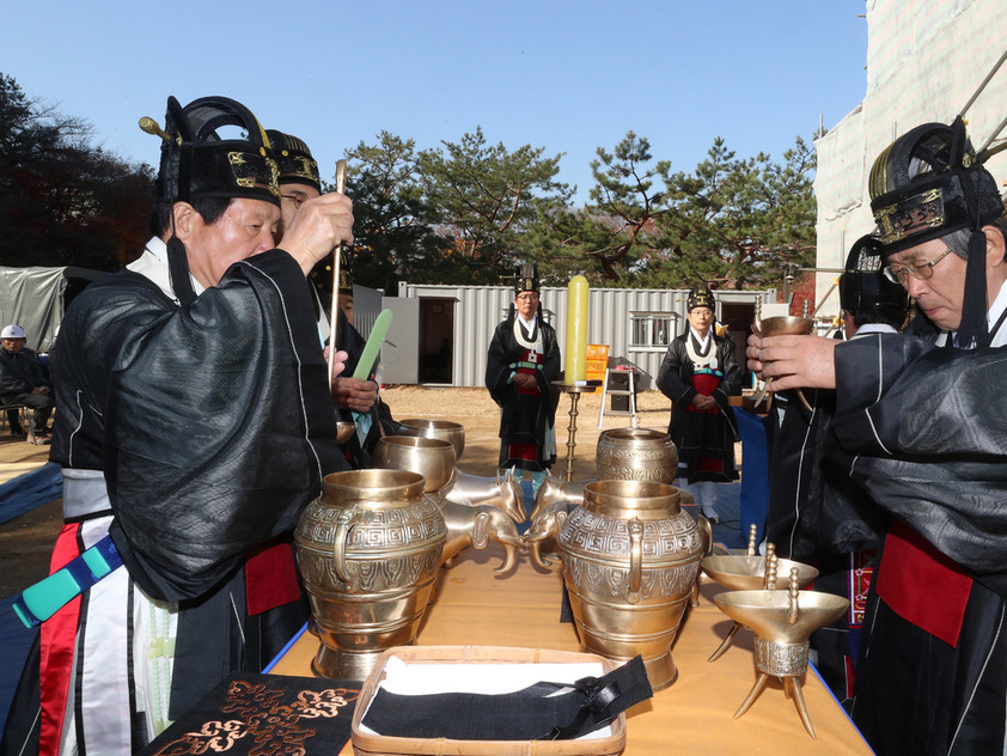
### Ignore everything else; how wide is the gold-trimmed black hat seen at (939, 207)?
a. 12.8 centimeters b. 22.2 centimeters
b

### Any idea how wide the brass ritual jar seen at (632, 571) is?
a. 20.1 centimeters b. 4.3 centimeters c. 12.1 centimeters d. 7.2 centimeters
a

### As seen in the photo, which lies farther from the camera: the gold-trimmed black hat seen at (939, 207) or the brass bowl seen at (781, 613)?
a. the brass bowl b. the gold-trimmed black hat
b

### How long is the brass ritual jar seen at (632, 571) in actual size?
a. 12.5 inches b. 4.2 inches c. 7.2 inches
a

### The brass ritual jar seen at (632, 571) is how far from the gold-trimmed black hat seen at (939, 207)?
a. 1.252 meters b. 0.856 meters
b

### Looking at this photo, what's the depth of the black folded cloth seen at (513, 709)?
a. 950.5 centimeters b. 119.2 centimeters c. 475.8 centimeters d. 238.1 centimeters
b

